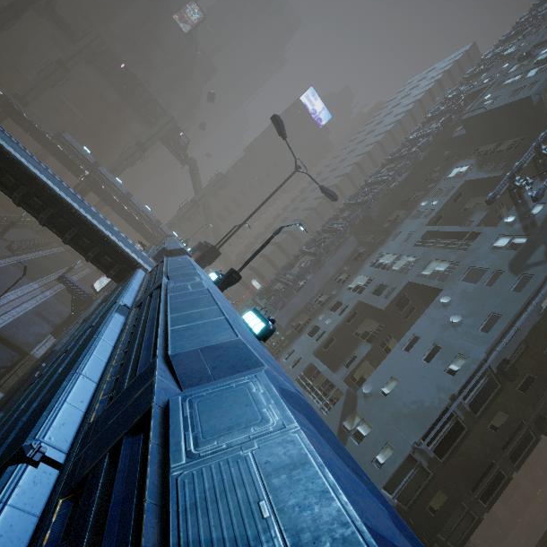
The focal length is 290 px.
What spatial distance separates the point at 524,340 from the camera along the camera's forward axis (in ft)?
51.4

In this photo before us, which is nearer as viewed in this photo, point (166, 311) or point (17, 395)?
point (166, 311)

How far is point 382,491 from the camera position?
44.9 ft

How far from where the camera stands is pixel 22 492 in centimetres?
252

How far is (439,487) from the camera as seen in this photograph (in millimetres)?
16928

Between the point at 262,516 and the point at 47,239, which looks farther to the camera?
the point at 47,239

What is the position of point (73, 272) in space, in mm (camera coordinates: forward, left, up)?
(42200, 29452, 205)

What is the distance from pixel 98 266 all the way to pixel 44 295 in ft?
71.3

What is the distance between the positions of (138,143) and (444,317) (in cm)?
5795

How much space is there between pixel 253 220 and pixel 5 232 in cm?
5392

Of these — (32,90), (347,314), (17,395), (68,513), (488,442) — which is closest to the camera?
(68,513)

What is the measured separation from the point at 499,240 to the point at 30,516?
24.2 metres

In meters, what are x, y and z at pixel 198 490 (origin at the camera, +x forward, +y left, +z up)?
(1.72, 0.45, -1.30)

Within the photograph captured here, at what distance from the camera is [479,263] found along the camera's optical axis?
18801mm

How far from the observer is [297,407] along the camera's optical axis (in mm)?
2769

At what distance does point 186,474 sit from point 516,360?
1996 centimetres

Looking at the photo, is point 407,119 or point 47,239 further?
point 407,119

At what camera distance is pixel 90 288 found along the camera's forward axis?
1656 inches

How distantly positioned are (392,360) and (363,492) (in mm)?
17791

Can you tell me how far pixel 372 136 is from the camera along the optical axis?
190ft

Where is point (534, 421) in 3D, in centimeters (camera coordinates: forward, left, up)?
(1735, -1575, -894)

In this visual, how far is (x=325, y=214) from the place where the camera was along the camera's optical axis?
51.8m

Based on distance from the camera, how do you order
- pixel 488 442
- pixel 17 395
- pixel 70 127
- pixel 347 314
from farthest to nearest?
pixel 70 127 > pixel 347 314 > pixel 488 442 > pixel 17 395
